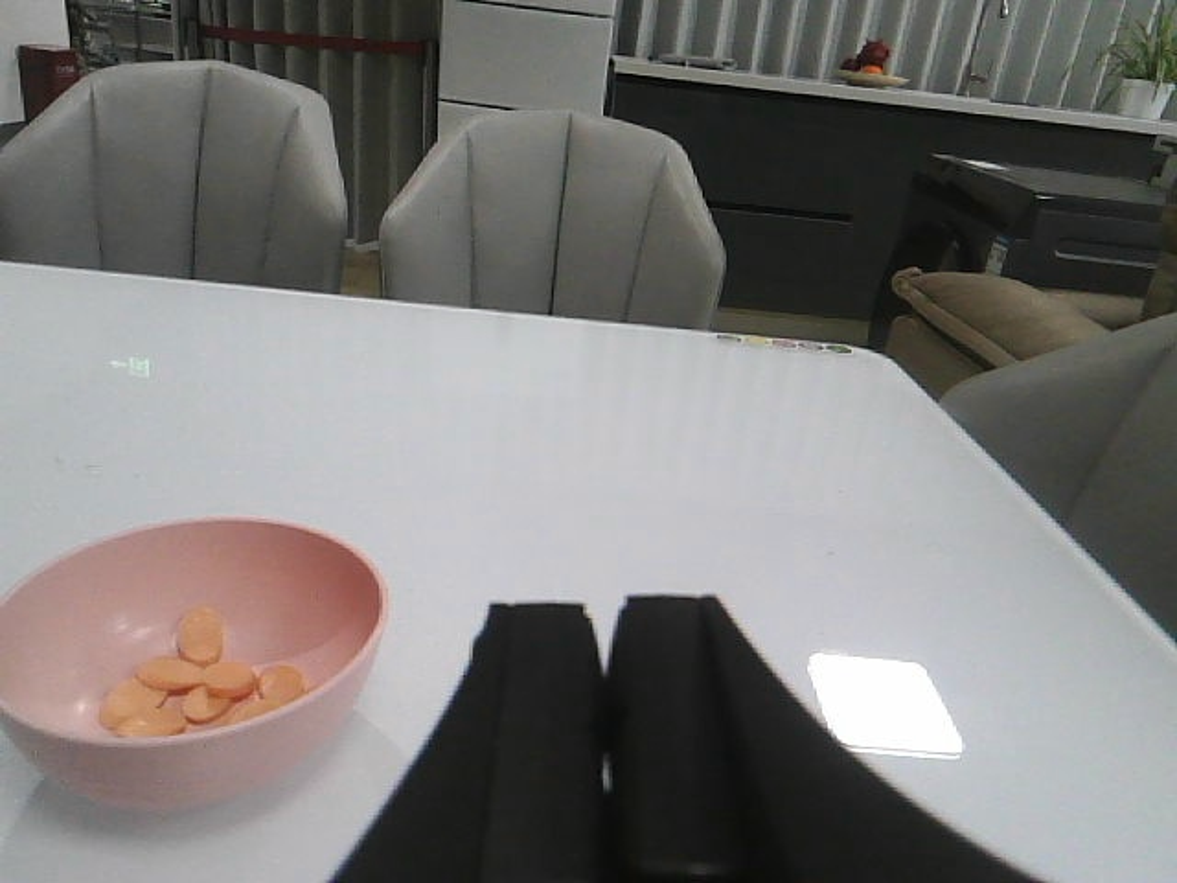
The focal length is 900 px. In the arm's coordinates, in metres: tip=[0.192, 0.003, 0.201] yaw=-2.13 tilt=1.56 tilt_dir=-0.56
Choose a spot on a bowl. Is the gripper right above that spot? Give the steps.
Bowl: pixel (300, 598)
Spot straight below the gripper: (606, 669)
Offset right in the picture ≈ -0.119 m
Offset up in the picture ≈ 0.242 m
Picture right, in the arm's axes = (cos(yaw), sin(yaw)) = (cos(-2.13), sin(-2.13)) = (-0.531, -0.848)
Picture up, in the arm's axes = (-sin(yaw), cos(yaw)) = (0.848, -0.531)
Move = offset right × picture right + offset up × picture up = -0.119 × (-0.531, -0.848) + 0.242 × (0.848, -0.531) = (0.268, -0.028) m
Goal = tip + move = (0.192, 0.003) + (0.268, -0.028) = (0.460, -0.025) m
Length of the move = √(0.268² + (-0.028)²) = 0.269 m
Lined up (within 0.02 m)? 0.269 ≥ 0.02, so no
